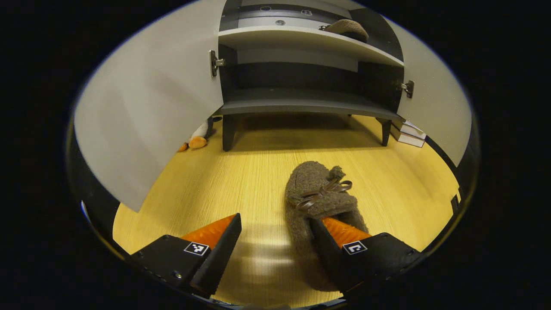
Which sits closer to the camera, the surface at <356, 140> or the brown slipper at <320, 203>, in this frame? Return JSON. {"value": "brown slipper at <320, 203>"}
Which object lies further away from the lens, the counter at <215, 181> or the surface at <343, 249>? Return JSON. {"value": "counter at <215, 181>"}
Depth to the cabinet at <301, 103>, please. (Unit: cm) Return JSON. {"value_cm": 23.0}
